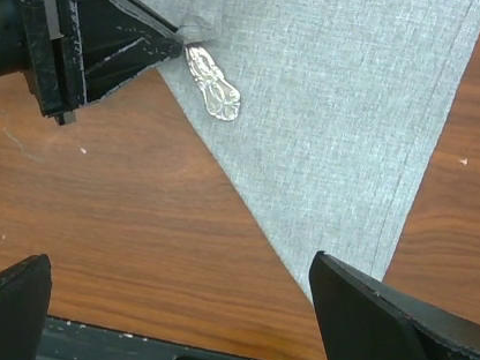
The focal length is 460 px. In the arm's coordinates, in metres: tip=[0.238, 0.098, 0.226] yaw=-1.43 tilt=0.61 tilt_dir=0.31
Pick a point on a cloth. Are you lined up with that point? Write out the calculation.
Cloth: at (342, 27)
Spot straight below the gripper: (214, 157)
Error right in the picture ≈ 0.087 m
Error up in the picture ≈ 0.094 m
Picture right, in the arm's axes = (cos(yaw), sin(yaw)) = (cos(-1.43), sin(-1.43)) = (0.140, -0.990)
Picture up, in the arm's axes = (-sin(yaw), cos(yaw)) = (0.990, 0.140)
Move = error right × picture right + error up × picture up = 0.087 × (0.140, -0.990) + 0.094 × (0.990, 0.140) = (0.105, -0.073) m
Goal = tip + move = (0.238, 0.098) + (0.105, -0.073) = (0.343, 0.025) m
Length of the move = √(0.105² + (-0.073)²) = 0.128 m
Lined up (within 0.02 m)? 0.128 ≥ 0.02, so no
